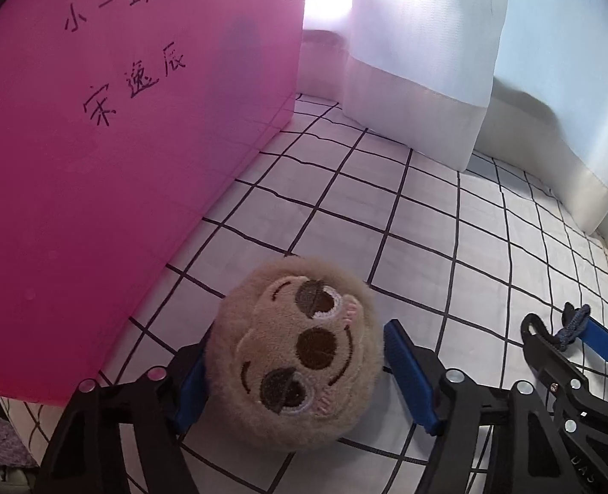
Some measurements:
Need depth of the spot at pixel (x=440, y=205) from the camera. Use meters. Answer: 0.173 meters.
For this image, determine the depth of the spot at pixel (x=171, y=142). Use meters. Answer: 0.099 meters.
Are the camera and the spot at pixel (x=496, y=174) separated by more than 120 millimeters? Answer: Yes.
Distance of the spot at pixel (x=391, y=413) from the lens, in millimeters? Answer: 98 millimeters.
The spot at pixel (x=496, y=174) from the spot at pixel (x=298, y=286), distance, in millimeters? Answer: 244 millimeters.
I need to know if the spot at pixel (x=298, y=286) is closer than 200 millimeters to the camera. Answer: Yes.
